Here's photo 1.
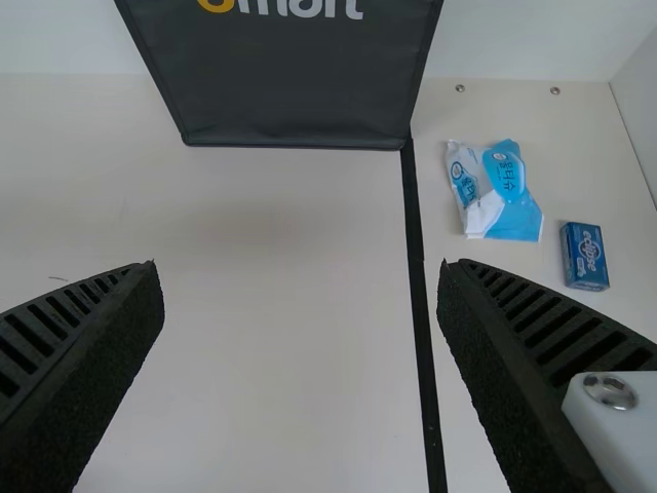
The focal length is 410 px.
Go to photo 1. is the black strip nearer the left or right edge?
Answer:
Right
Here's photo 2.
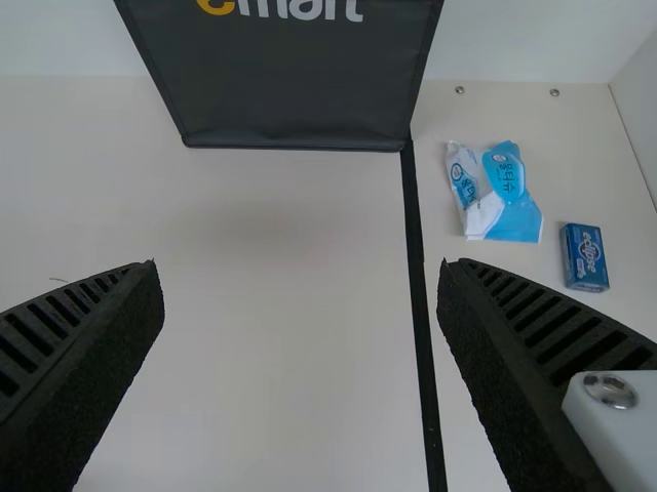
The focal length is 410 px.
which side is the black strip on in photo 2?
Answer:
Right
